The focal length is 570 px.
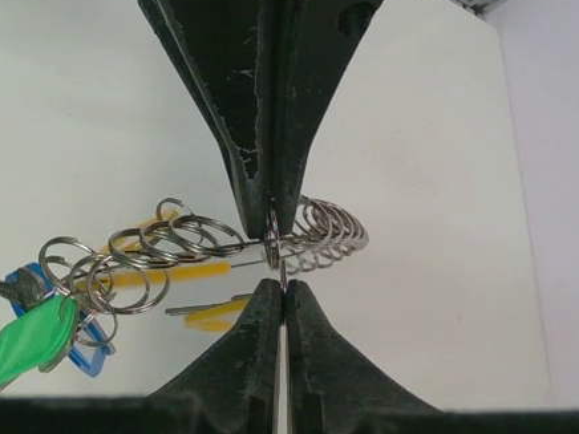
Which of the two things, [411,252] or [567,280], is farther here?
[567,280]

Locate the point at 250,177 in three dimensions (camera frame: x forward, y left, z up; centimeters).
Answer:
(14.4, 1.0, 1.0)

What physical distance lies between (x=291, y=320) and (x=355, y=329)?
17.40 inches

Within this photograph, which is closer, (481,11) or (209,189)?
(209,189)

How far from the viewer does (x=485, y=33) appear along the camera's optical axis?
849 millimetres

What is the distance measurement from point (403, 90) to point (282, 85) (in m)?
0.593

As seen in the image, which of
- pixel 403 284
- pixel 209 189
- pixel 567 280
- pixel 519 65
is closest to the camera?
pixel 209 189

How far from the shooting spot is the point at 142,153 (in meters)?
0.449

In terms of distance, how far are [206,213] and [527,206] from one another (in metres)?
0.516

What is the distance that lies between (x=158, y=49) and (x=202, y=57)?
0.401 metres

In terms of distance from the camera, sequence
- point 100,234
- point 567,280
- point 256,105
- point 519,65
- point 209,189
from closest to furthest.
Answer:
point 256,105, point 100,234, point 209,189, point 567,280, point 519,65

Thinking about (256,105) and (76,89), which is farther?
(76,89)

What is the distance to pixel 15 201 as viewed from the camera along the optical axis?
15.01 inches

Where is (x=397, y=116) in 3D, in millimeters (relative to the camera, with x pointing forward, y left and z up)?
(666, -126, 117)

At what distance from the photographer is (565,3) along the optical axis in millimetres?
796

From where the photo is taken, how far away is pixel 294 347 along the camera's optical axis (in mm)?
100

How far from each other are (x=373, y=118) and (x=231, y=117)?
20.96 inches

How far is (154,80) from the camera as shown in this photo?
0.473m

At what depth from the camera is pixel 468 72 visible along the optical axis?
0.790 m

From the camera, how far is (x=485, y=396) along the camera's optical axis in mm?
637

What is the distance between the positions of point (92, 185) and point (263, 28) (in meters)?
0.340

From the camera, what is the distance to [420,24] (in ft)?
2.452

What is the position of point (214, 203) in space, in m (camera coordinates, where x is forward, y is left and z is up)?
(0.478, 0.063, 0.011)
